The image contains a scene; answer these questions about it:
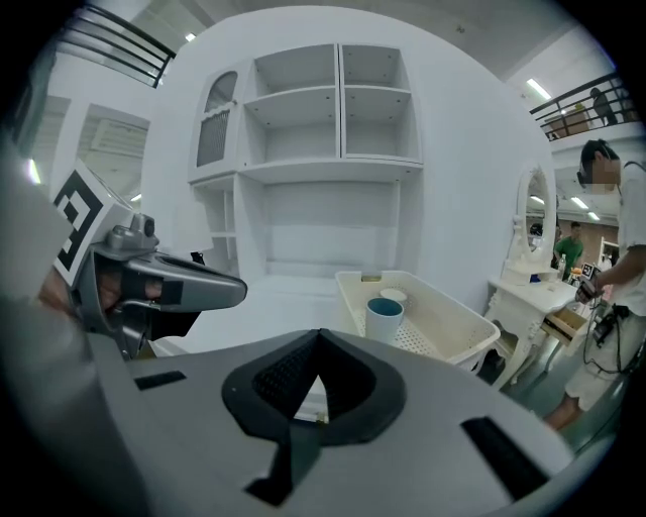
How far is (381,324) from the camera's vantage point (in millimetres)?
284

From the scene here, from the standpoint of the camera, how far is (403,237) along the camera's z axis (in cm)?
64.2

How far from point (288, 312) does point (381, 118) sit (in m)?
0.947

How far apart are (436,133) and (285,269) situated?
0.933 metres

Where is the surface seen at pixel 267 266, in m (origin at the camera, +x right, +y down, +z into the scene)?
(-0.311, 0.061, 0.832)

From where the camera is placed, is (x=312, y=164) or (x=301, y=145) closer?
(x=312, y=164)

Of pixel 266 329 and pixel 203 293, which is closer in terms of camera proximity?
pixel 203 293

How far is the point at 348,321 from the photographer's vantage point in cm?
28.7

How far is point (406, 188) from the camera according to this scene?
589 millimetres

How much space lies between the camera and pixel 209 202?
667 mm

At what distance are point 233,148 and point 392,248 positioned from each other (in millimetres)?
852

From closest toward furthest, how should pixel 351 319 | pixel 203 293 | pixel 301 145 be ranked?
1. pixel 203 293
2. pixel 351 319
3. pixel 301 145

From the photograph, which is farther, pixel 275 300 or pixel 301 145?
pixel 301 145

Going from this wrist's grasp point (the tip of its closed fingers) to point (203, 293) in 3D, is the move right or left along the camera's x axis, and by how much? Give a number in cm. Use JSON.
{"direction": "left", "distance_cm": 8.8}

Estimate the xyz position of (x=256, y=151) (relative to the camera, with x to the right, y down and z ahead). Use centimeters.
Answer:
(-32.2, -50.5, 62.7)

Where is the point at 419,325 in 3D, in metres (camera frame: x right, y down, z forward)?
(0.283, 0.206, 0.380)

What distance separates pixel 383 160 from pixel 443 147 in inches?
10.80

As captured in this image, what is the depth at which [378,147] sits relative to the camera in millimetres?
635

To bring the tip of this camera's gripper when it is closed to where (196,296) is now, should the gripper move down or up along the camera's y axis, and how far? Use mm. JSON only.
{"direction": "up", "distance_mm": 21}

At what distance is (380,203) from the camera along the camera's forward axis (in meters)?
0.710

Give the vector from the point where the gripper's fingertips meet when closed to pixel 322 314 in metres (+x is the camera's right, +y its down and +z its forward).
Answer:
(0.005, 0.145, 0.384)

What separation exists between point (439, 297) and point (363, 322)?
0.223 meters

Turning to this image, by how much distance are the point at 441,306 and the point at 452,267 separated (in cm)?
28.3

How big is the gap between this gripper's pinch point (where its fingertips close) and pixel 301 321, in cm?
38.0

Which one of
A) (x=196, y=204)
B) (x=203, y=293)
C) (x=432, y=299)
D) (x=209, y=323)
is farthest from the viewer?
(x=196, y=204)

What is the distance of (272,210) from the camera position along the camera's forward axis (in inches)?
31.16

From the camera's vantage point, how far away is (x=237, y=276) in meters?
0.781
